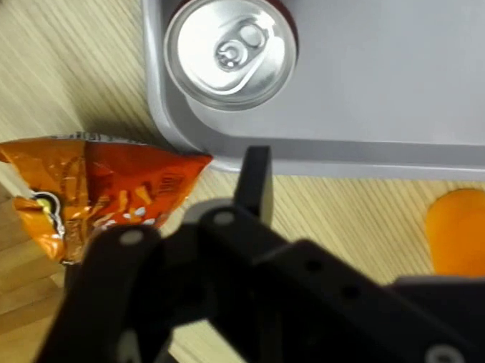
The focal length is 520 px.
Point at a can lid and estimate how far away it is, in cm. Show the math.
Location: (232, 41)
Opposite edges: (184, 4), (274, 94)
Size in the image = √((274 − 184)² + (94 − 4)²) = 127 px
Actual size ≈ 5.3 cm
Depth = focal length × actual size ÷ size in the image = 520 × 5.3 ÷ 127 = 21.7 cm
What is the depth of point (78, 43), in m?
0.32
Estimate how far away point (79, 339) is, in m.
0.08
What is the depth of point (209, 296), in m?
0.11
